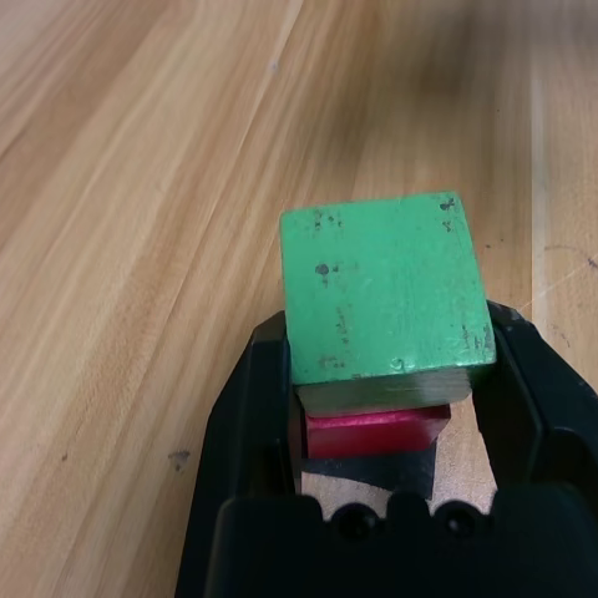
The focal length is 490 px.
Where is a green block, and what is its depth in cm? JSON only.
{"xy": [391, 330], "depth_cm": 10.2}
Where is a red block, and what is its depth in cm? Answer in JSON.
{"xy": [405, 430], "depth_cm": 13.5}
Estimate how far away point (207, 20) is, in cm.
27.7
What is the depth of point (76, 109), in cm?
24.0
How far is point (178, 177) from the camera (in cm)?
22.2
